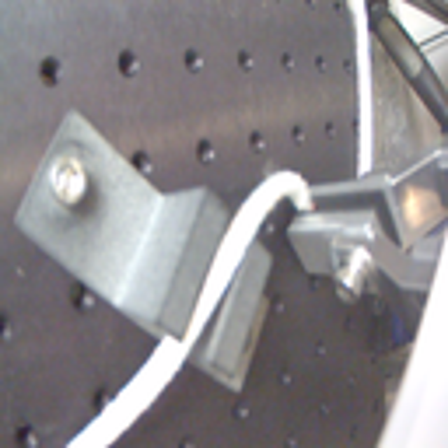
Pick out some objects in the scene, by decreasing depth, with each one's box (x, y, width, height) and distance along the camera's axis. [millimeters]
gray metal bracket: [18, 112, 252, 276], 100 mm
silver screw: [52, 158, 36, 48], 89 mm

